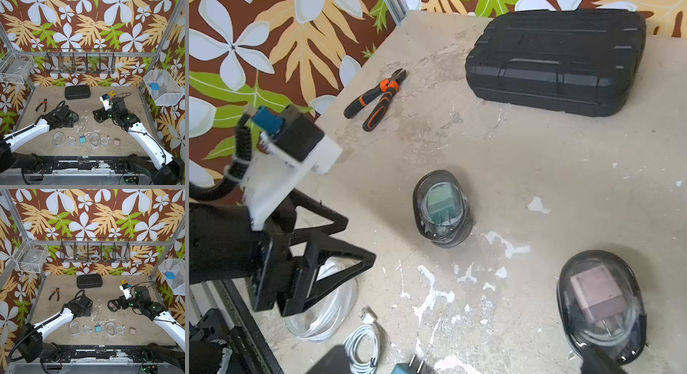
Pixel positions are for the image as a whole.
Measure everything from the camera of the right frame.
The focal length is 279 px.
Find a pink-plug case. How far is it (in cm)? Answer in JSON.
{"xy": [601, 303], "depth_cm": 27.9}
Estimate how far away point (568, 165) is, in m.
0.390
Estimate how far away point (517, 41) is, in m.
0.430
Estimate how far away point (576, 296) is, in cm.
28.7
